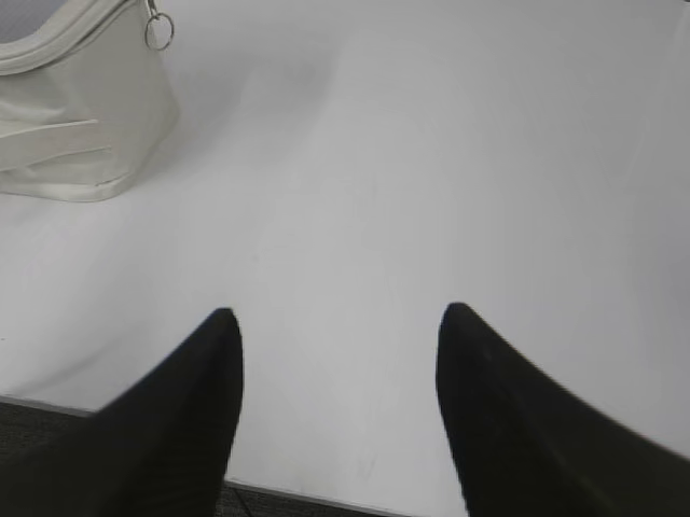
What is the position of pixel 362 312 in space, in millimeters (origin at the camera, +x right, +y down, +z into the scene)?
(10, 51, 361)

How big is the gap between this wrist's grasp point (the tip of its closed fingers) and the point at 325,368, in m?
0.22

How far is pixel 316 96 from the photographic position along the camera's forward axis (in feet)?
1.68

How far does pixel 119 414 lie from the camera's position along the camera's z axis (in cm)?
7.8

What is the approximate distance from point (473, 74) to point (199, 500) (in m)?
0.51

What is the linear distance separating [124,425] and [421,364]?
278 millimetres

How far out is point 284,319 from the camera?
0.36m

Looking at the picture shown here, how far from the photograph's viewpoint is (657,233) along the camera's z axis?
15.60 inches

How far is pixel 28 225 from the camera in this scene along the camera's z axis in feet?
1.37

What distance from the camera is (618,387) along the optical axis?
0.32m

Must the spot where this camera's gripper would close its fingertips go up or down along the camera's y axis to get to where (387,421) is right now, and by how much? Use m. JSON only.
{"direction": "down", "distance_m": 0.083}

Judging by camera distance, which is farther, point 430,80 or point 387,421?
point 430,80

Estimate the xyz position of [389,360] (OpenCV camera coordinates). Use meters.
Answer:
(0.027, 0.078, 0.339)

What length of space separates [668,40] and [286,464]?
557 millimetres

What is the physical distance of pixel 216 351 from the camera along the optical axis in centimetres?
9.7

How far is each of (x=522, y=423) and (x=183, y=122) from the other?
0.47 m

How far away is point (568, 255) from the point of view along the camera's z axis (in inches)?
15.18

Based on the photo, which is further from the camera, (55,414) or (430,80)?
(430,80)

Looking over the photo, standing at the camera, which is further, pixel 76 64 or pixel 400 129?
pixel 400 129

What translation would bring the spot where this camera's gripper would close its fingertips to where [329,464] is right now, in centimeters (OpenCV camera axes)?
(-0.9, 10.2, 17.9)

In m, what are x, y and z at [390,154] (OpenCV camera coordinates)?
(0.038, -0.073, 0.458)

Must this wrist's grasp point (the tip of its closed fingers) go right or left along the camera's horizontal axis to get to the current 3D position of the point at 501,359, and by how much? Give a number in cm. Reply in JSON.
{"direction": "right", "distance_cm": 2.8}

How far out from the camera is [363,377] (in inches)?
13.07

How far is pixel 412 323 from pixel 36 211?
0.31 meters

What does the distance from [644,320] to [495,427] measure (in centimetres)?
31.9
